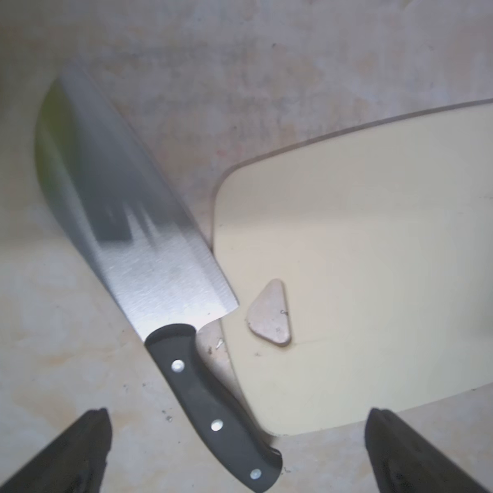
With the gripper as reference, the grey blade at <123, 218> sits to the left.
In the plane normal to the approach direction, the tool must move to align with the board at <430, 228> by 0.133 metres right and 0.022 metres up.
The fingertips would draw even with the board at <430, 228> after a forward move of 0.107 metres.
